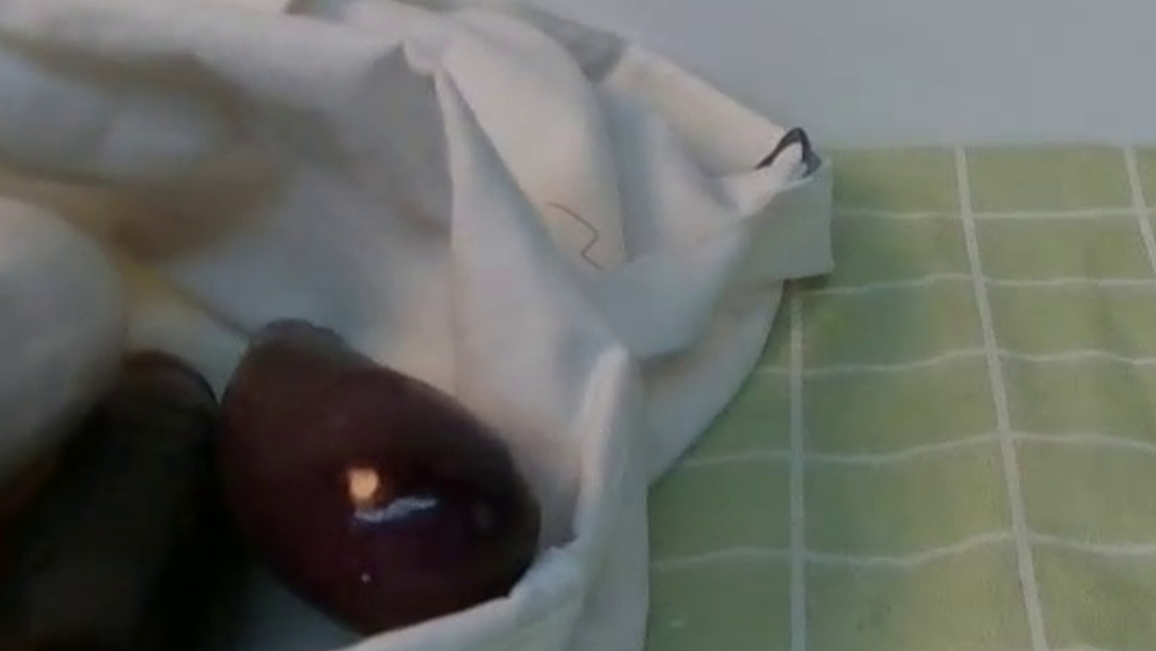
Question: Is there more horizontal room between the bag at pixel (393, 159) and the right edge of the photo than between it and the left edge?
Answer: yes

Question: Turning the photo upside down by flipping it top to bottom, on which side would the bag at pixel (393, 159) appear, left or right?
Answer: left

